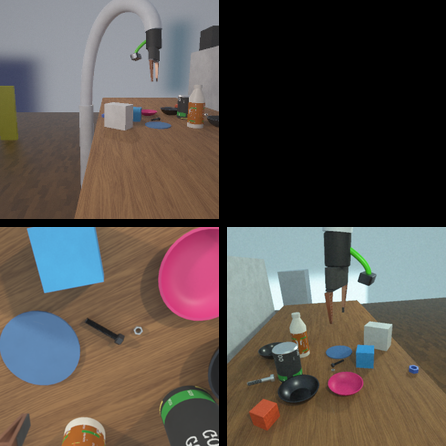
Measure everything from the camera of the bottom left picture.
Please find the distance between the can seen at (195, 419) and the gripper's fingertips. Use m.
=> 0.169 meters.
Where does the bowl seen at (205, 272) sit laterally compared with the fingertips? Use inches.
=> Right: 4.2 inches.
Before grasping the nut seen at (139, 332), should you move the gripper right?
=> Yes.
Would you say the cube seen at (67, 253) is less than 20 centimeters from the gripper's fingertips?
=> Yes.
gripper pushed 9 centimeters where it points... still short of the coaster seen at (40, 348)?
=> Yes.
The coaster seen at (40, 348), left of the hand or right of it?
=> Left.
